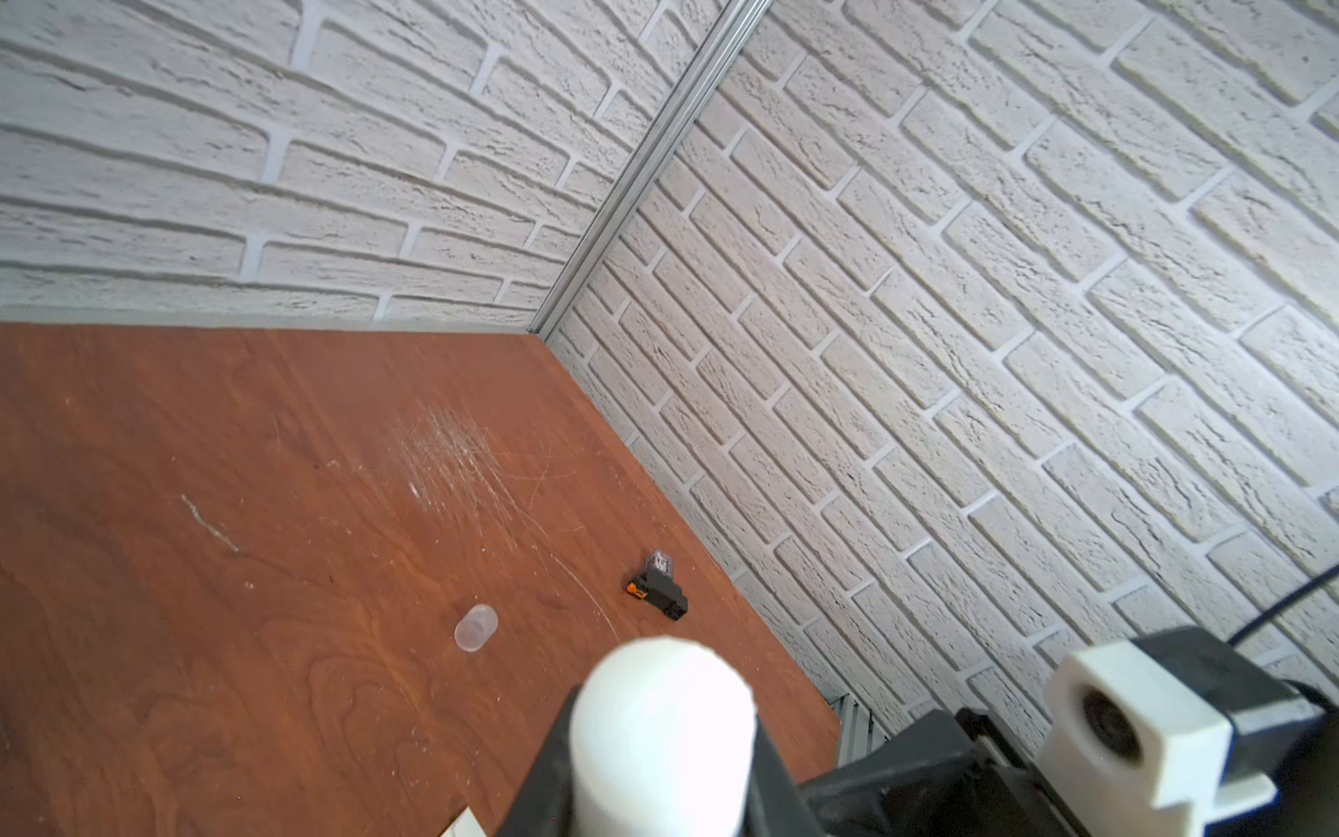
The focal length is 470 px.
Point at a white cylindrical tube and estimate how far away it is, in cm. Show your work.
Location: (662, 713)
Edge pixels: (570, 737), (754, 737)
Size in pixels = 754 - 570 = 184 px
Physical size ≈ 2.4 cm
Distance = focal length × physical size / size in pixels = 470 × 2.4 / 184 = 6.1 cm
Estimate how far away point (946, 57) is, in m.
0.52
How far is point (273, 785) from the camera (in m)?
0.26
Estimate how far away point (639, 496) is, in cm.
67.2
